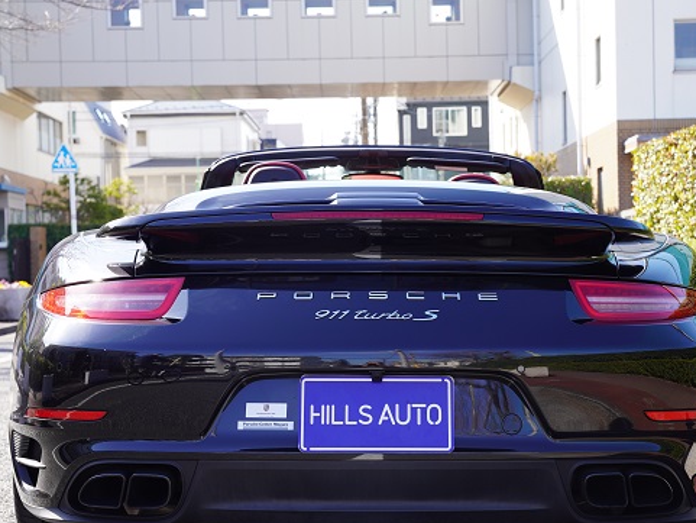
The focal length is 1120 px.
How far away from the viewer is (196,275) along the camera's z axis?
3.02 m

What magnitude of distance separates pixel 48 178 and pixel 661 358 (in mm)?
42691

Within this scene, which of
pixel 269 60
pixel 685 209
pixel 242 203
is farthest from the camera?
pixel 269 60

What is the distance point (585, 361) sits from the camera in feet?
9.55

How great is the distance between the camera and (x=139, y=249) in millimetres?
3138

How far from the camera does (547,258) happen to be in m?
3.03

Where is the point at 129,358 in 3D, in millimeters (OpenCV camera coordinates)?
(-571, 254, 2964)

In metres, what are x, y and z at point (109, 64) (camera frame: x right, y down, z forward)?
(-6.94, -5.72, 33.08)

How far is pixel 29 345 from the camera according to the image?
3.16 m

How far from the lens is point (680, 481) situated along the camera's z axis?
3004 mm

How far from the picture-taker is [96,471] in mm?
3009

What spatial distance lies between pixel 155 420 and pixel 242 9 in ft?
103

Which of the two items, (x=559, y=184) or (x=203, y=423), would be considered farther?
(x=559, y=184)

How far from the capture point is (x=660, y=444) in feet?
9.72

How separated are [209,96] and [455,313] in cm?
3274

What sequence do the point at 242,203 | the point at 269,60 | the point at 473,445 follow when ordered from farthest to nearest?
the point at 269,60 → the point at 242,203 → the point at 473,445

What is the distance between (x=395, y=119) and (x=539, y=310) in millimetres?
73283

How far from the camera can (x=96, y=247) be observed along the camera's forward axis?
326 cm

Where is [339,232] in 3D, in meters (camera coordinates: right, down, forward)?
(-0.02, -0.08, 3.05)

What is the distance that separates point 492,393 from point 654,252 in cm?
69

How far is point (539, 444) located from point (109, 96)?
33.9 m

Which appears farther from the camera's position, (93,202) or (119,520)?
(93,202)
